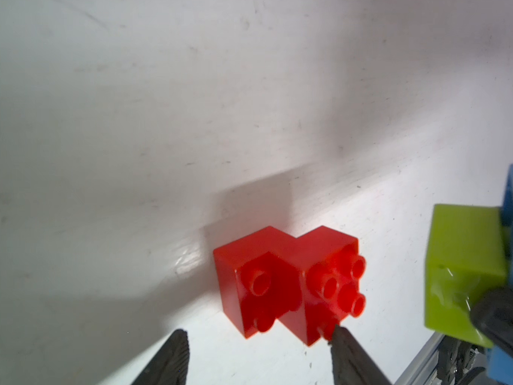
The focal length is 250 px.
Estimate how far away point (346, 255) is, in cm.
10.3
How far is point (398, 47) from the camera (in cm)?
15.1
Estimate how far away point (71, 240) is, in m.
0.077
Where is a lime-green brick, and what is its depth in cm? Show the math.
Location: (465, 263)
Endpoints: (458, 338), (473, 206)
Size in the image = √((473 − 458)² + (338 − 206)²) = 133 px
Physical size ≈ 4.8 cm
Depth = focal length × physical size / size in the image = 250 × 4.8 / 133 = 9.0 cm
